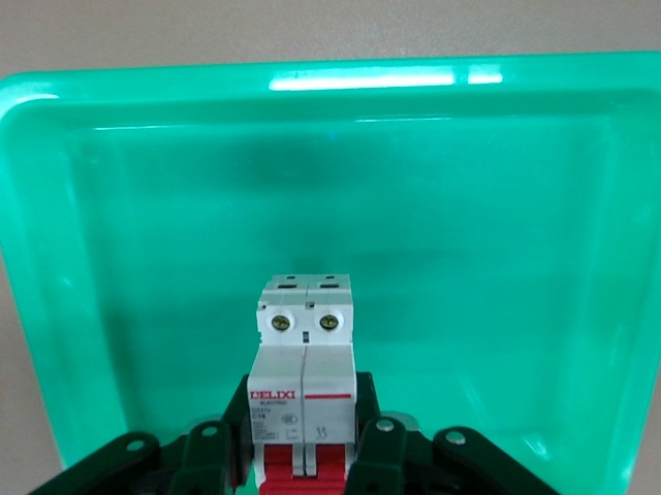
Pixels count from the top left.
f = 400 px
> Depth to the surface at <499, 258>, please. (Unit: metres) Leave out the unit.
0.221
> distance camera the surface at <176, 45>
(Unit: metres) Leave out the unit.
0.193
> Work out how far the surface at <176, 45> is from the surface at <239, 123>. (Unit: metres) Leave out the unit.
0.047
